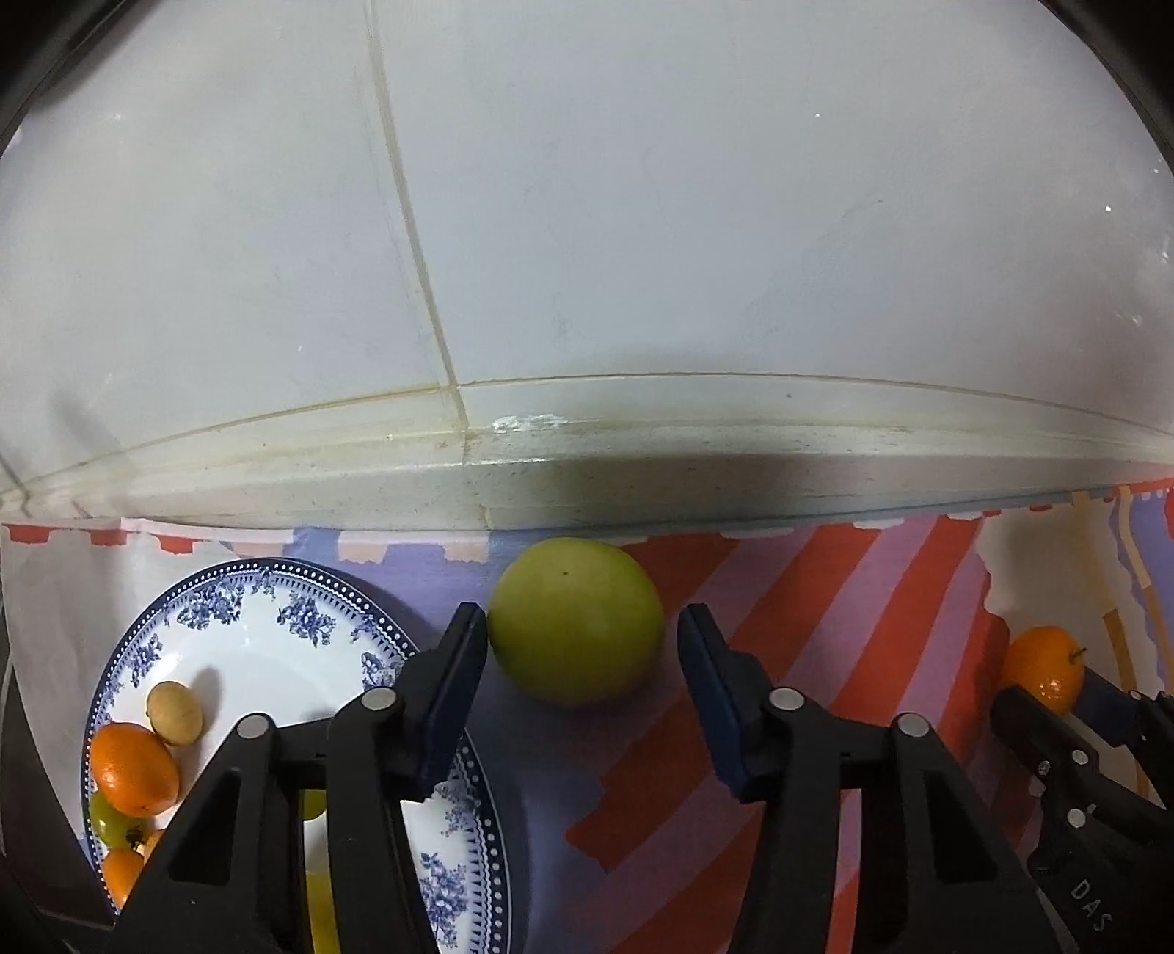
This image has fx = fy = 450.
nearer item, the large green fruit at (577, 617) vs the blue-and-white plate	large green fruit
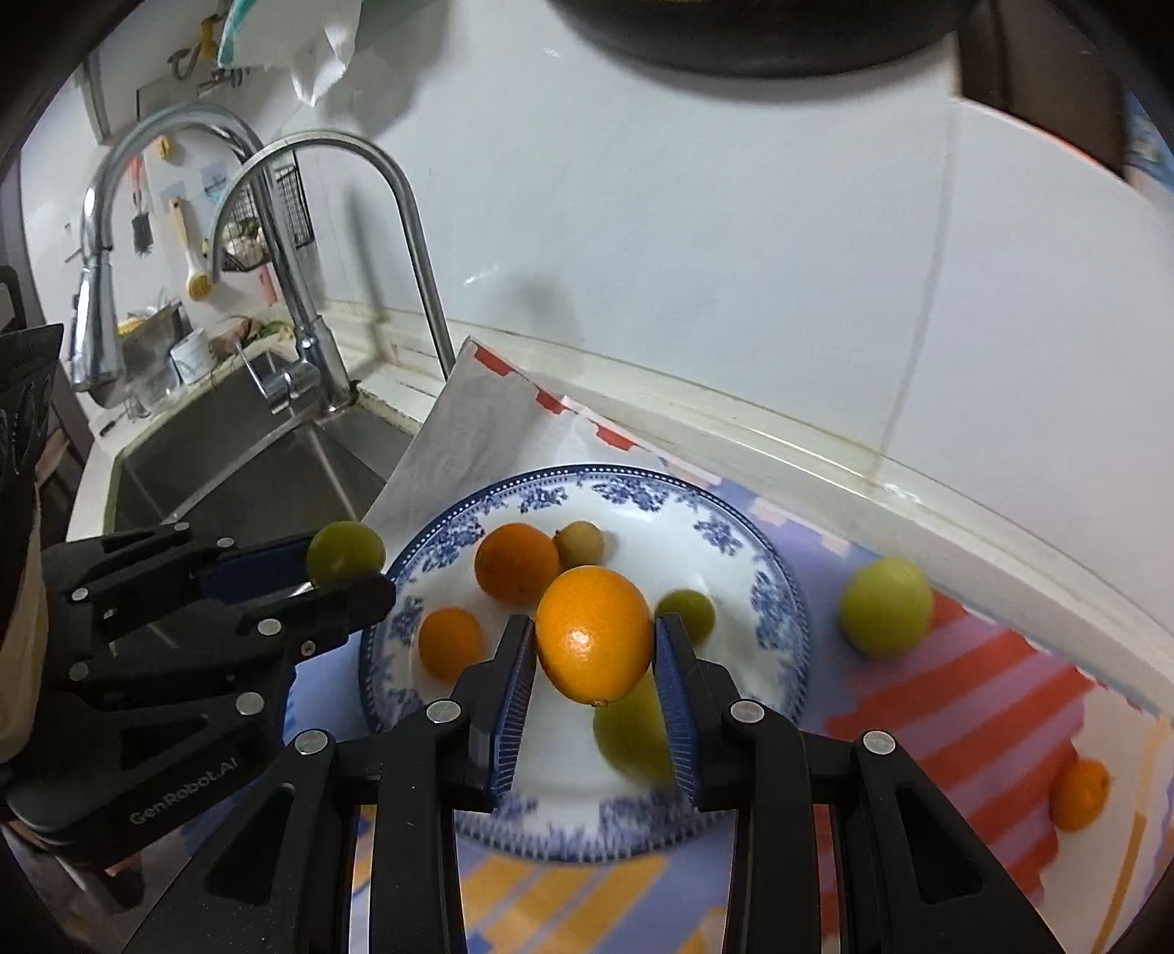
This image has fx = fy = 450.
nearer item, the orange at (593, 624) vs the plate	orange
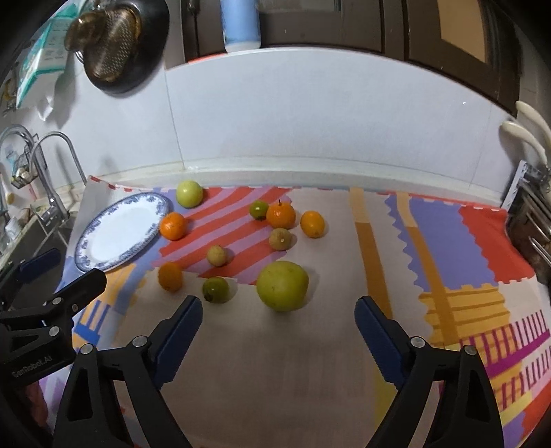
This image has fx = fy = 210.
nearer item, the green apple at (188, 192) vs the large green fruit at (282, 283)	large green fruit
